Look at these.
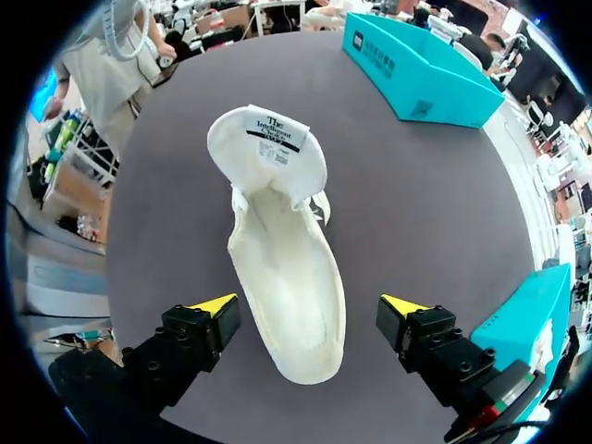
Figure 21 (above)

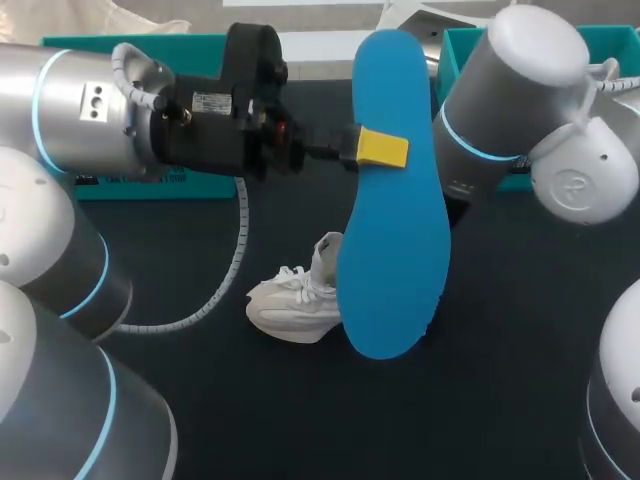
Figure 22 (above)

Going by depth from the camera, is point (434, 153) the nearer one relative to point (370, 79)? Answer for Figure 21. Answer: yes
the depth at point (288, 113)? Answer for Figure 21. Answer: 12.1 inches
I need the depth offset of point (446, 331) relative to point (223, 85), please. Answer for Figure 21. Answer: -11.1 inches
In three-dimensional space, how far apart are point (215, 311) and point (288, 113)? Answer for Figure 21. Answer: 13.1 inches
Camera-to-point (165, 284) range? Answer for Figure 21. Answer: 8.8 inches
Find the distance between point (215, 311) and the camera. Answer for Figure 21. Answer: 3.2 inches
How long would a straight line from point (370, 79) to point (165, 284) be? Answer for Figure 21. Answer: 22.6 inches
